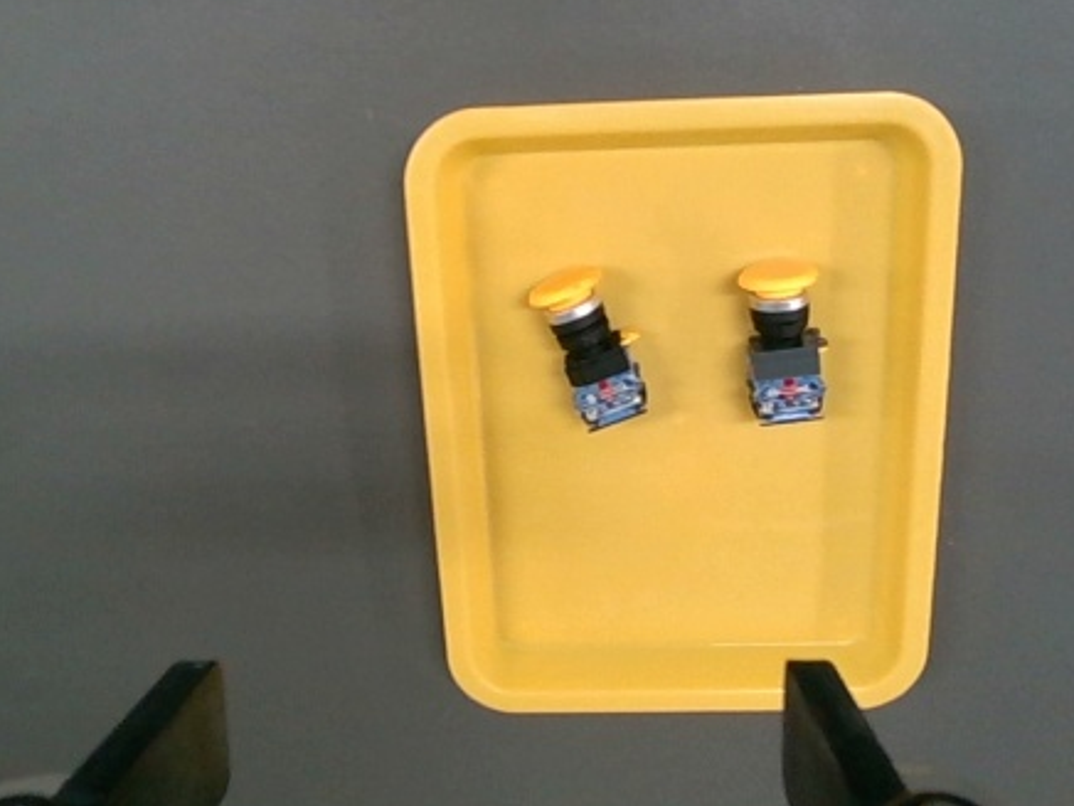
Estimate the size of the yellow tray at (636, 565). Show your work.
Physical span ≈ 26.6 cm
Edges: (427, 414), (944, 397)
Span in pixels = √((944 - 427)² + (414 - 397)²) = 517 px
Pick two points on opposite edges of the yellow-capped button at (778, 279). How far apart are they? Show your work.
Physical span ≈ 3.5 cm
Edges: (740, 279), (814, 279)
Span in pixels = 814 - 740 = 74 px
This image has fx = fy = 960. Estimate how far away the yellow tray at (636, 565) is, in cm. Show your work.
Distance = focal length × physical span / span in pixels = 960 × 26.6 / 517 = 49.4 cm
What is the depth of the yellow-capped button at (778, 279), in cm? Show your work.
Distance = focal length × physical span / span in pixels = 960 × 3.5 / 74 = 45.4 cm
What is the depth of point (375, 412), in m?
0.532
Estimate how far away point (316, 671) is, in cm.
58.1
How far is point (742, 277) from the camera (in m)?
0.477
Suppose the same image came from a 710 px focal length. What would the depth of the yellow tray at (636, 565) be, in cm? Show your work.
Distance = focal length × physical span / span in pixels = 710 × 26.6 / 517 = 36.5 cm
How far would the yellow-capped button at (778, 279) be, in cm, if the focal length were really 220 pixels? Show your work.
Distance = focal length × physical span / span in pixels = 220 × 3.5 / 74 = 10.4 cm
